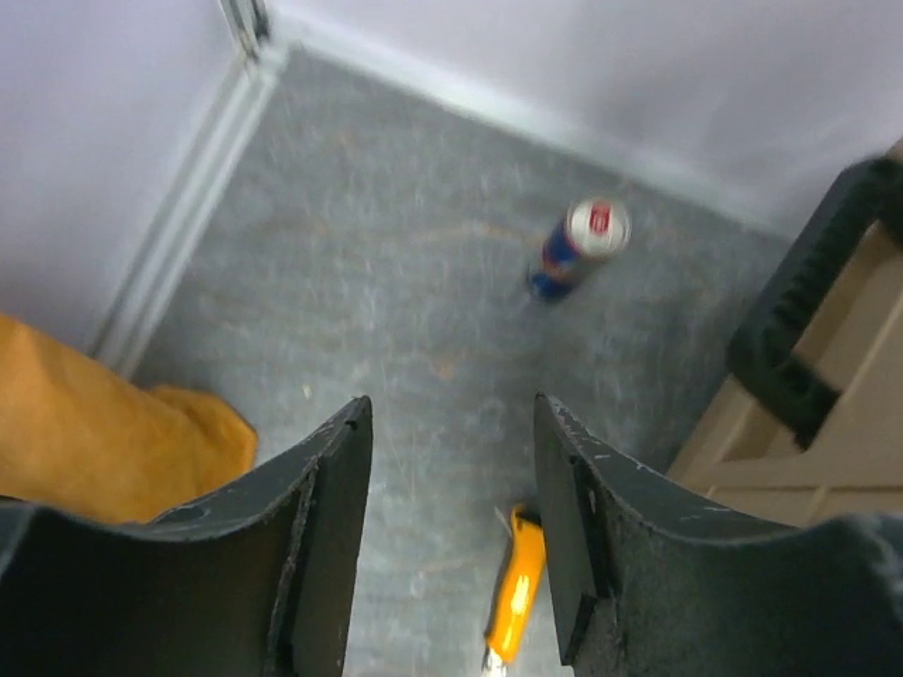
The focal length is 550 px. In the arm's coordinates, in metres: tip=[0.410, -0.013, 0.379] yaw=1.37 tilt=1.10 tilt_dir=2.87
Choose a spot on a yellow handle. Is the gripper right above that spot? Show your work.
Yellow handle: at (518, 588)
Going straight down, the gripper lands at: (400, 452)
Gap right in the picture ≈ 0.102 m
Gap up in the picture ≈ -0.116 m
Picture right, in the arm's axes = (cos(yaw), sin(yaw)) = (cos(1.37), sin(1.37)) = (0.199, 0.980)
Picture up, in the arm's axes = (-sin(yaw), cos(yaw)) = (-0.980, 0.199)
Move = gap right * picture right + gap up * picture up = 0.102 * (0.199, 0.980) + (-0.116) * (-0.980, 0.199) = (0.134, 0.077) m
Target = tip + move = (0.410, -0.013) + (0.134, 0.077) = (0.544, 0.064) m
Distance to move = sqrt(0.134^2 + 0.077^2) = 0.155 m
Lined up (within 0.02 m)? 0.155 >= 0.02, so no
